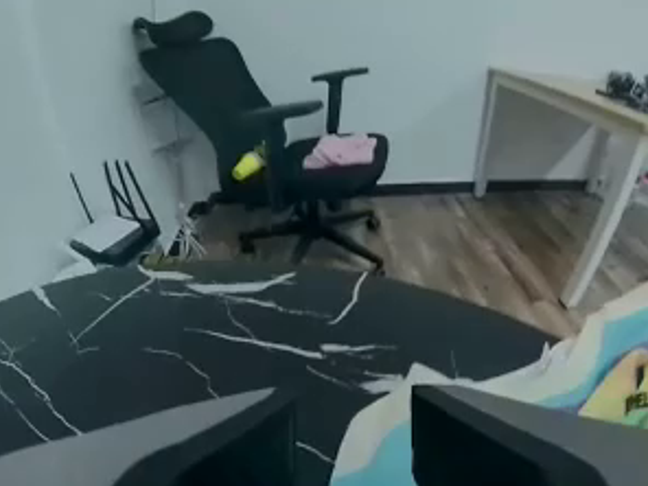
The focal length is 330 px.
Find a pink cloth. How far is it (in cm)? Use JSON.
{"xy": [333, 149], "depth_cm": 114.0}
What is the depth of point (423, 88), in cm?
159.6
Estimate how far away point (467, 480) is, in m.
0.064
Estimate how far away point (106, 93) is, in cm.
93.6
